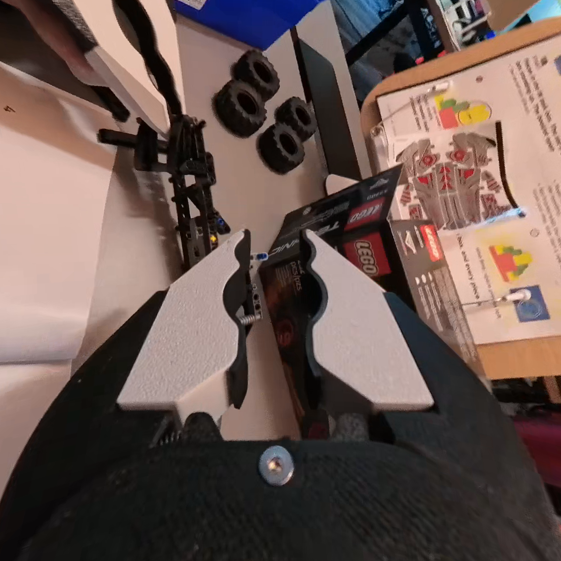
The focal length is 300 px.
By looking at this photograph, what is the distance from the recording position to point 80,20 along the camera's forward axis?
5.37 inches

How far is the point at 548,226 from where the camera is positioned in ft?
0.901

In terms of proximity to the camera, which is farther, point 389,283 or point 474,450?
point 389,283

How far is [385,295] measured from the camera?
93mm

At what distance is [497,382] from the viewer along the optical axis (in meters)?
1.567

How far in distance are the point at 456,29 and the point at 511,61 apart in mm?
1783

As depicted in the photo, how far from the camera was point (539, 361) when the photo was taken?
0.273 meters

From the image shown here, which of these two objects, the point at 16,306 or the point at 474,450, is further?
the point at 16,306

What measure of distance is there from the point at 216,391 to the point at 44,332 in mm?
139

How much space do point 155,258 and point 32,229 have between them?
76 mm

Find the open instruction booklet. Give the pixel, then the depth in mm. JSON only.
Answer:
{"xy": [10, 249], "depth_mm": 161}

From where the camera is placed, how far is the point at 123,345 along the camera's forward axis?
0.076 meters

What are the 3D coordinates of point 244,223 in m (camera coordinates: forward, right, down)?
(0.299, -0.037, -0.060)

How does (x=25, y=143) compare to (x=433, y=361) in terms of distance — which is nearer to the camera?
(x=433, y=361)

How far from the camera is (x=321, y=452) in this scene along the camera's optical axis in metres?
0.054

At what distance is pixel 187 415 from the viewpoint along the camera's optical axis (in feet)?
0.215

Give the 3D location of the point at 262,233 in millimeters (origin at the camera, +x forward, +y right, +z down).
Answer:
(313, -19, -52)

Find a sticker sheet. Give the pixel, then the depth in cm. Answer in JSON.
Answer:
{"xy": [457, 180], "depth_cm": 29.9}

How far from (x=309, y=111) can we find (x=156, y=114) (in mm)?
269

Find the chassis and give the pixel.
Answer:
(193, 180)
